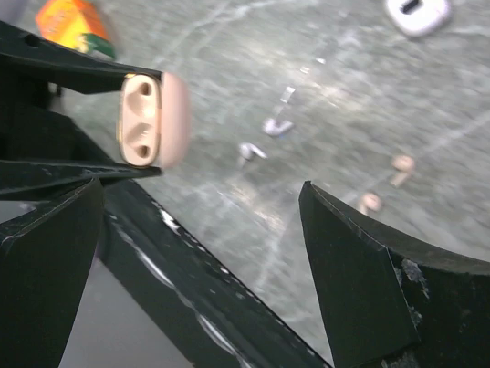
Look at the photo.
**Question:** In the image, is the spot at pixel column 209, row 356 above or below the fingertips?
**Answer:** Below

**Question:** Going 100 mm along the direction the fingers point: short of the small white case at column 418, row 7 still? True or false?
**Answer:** True

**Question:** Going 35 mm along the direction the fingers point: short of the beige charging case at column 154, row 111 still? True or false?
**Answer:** True

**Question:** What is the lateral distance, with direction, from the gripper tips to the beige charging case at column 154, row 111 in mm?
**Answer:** 27 mm left

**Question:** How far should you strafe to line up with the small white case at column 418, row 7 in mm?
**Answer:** 199 mm right

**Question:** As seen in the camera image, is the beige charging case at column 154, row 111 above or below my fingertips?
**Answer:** Above

